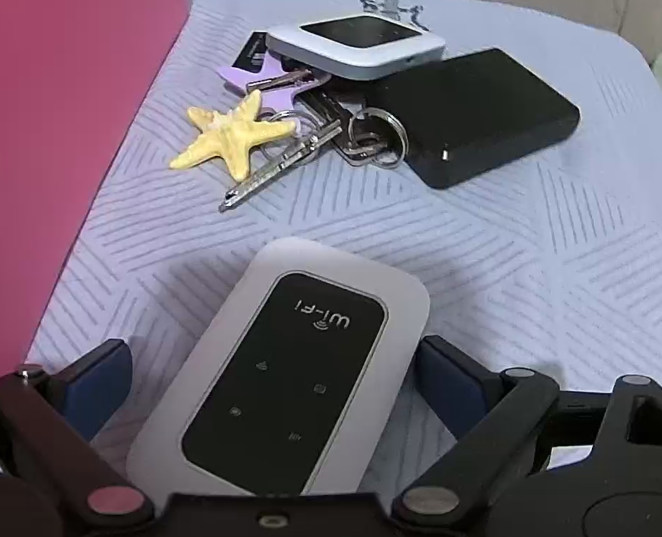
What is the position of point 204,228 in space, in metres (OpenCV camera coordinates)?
(-0.045, -0.014, 0.189)

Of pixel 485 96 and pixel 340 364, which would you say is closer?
pixel 340 364

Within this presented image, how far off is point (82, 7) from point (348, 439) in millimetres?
174

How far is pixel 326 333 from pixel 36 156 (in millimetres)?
111

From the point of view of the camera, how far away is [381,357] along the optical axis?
12.6 cm

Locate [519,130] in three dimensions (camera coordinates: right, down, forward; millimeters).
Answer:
(81, -57, 211)

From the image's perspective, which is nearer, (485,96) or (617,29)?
(485,96)

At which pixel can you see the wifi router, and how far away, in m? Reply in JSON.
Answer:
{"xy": [284, 378], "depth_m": 0.123}

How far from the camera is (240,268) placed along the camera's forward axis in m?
0.179

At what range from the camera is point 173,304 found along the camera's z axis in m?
0.168

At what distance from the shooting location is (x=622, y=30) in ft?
3.019

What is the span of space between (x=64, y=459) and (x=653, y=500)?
78 millimetres

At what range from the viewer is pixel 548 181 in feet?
0.699

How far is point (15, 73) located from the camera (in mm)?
133

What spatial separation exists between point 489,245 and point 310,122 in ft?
0.317

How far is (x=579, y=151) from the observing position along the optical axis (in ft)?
0.740

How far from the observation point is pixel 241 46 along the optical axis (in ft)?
0.904

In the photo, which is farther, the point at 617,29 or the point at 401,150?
the point at 617,29

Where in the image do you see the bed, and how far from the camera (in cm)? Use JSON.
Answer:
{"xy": [558, 247], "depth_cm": 19.0}
